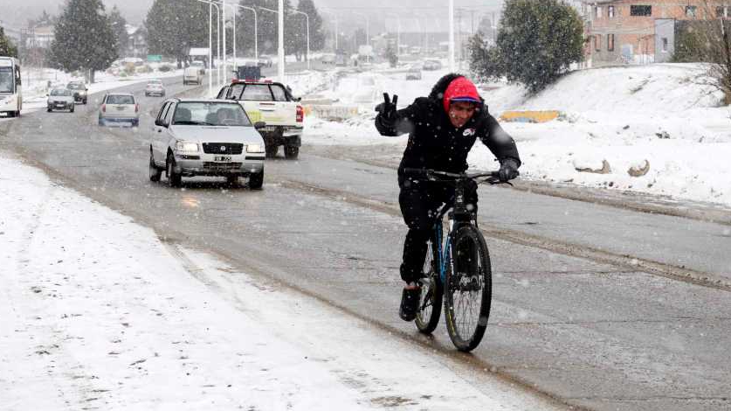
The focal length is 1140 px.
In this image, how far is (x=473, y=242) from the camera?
7.02 metres

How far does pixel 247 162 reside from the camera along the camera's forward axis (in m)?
19.9

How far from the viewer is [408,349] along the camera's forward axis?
24.0 ft

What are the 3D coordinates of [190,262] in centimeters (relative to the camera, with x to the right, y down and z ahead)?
(-167, 55, 1094)

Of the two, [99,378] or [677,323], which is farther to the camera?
[677,323]

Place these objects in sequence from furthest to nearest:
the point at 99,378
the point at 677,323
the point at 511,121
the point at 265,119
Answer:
the point at 511,121, the point at 265,119, the point at 677,323, the point at 99,378

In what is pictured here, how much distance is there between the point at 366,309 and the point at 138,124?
43694 mm

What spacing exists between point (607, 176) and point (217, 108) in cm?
740

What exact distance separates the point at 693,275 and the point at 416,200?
14.2 ft

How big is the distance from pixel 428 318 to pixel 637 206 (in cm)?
1002

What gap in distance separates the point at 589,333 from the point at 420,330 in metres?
1.18

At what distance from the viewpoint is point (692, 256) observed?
39.3 feet

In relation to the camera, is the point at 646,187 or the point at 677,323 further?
the point at 646,187

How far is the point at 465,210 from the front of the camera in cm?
721

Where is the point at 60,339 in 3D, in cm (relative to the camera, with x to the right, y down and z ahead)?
(-192, 84, 719)

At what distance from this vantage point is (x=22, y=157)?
2664 cm

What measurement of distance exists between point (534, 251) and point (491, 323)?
4.08 meters

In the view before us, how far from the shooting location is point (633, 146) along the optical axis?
2619 cm

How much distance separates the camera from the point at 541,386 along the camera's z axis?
21.1 feet

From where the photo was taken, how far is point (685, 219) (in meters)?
15.6

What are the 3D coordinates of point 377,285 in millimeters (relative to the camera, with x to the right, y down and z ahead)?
(107, 702, 10024)

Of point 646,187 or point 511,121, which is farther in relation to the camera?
point 511,121

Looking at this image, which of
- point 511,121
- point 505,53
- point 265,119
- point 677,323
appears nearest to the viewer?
point 677,323
